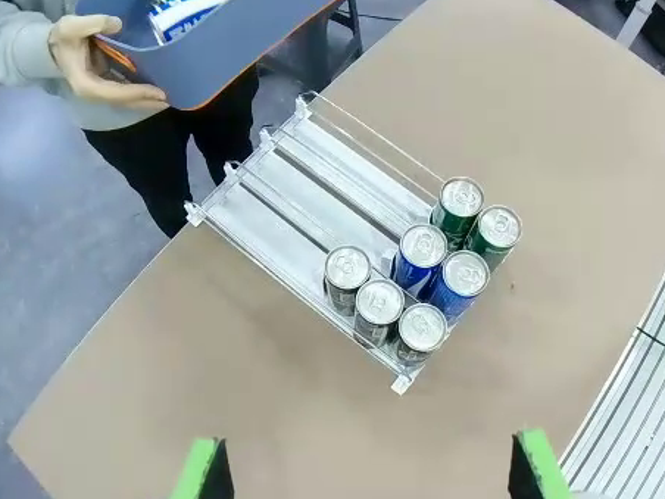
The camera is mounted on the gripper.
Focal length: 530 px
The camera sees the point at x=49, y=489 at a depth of 23 in.
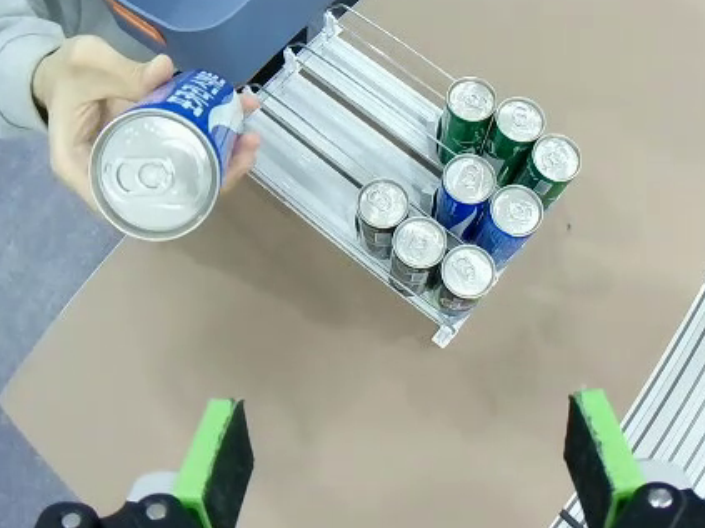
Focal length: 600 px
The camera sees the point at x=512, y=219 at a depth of 21 in.
